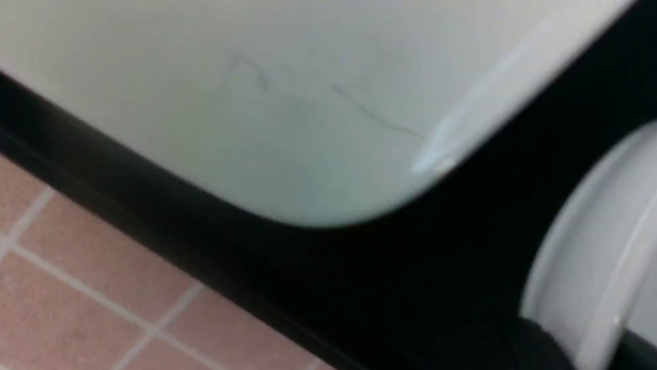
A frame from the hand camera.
Pixel (480, 31) is at a depth of 5.4 in.
Of pixel (198, 41) and pixel (238, 254), the camera is closer to pixel (198, 41).
Pixel (339, 37) sits 5.4 in from the camera.
In the real scene, pixel (480, 31) and pixel (324, 289) are separated by 3.3 in, point to point.
The range from the camera to pixel (31, 120) is 5.5 in.
The range from the camera to pixel (84, 247) is 6.5 in.
